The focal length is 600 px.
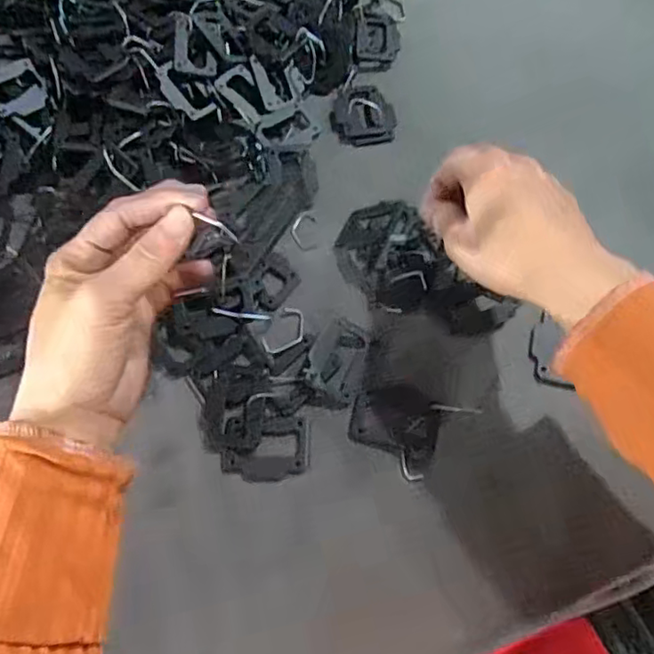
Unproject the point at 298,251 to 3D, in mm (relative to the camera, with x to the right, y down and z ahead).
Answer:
(-20, -54, 429)

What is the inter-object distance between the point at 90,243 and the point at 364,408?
0.186m

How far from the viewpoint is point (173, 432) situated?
0.369 metres

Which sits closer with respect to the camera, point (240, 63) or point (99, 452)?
point (99, 452)

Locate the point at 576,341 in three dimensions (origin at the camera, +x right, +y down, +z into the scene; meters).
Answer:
(0.115, 0.007, 0.281)

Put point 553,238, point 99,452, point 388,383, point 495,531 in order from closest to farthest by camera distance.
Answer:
point 99,452
point 553,238
point 495,531
point 388,383

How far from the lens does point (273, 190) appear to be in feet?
1.473

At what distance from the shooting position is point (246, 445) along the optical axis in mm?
365

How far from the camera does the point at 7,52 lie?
0.469 metres

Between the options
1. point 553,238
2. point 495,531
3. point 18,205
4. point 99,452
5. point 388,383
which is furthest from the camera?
point 18,205

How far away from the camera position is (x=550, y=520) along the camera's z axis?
347 mm

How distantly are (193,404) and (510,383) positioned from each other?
201mm

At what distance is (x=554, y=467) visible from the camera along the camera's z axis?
0.358 metres

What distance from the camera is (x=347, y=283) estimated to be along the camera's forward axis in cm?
41.7

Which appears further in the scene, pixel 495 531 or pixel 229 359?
pixel 229 359

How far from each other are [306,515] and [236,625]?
6.8 centimetres

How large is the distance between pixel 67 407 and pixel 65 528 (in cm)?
5.0

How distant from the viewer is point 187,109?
47.3 cm

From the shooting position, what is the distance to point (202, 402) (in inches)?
14.92

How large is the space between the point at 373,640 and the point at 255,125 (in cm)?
36.8

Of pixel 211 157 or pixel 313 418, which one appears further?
pixel 211 157

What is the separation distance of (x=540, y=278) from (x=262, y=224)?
0.214 meters

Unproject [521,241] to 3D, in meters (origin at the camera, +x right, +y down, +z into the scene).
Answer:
(0.095, -0.042, 0.295)
